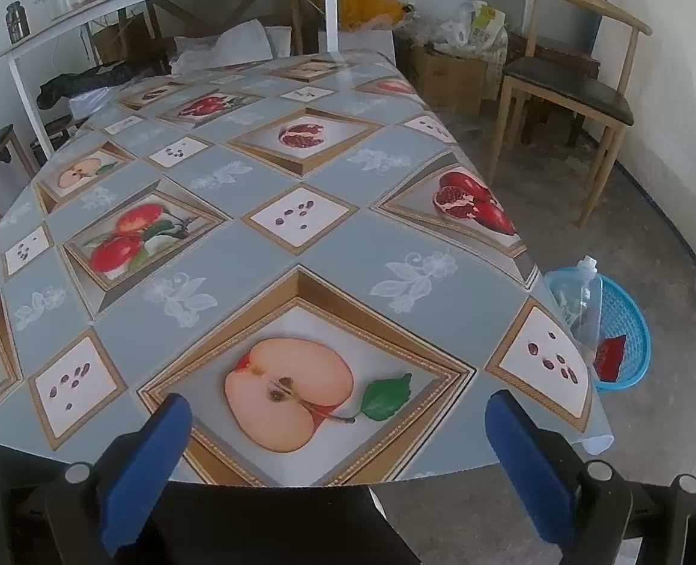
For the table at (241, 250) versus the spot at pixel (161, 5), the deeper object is the spot at pixel (161, 5).
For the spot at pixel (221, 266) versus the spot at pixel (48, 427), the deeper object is the spot at pixel (221, 266).
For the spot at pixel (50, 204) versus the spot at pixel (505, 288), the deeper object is the spot at pixel (50, 204).
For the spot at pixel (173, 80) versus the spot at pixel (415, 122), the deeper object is the spot at pixel (173, 80).
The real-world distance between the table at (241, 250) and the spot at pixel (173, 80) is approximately 620 millimeters.
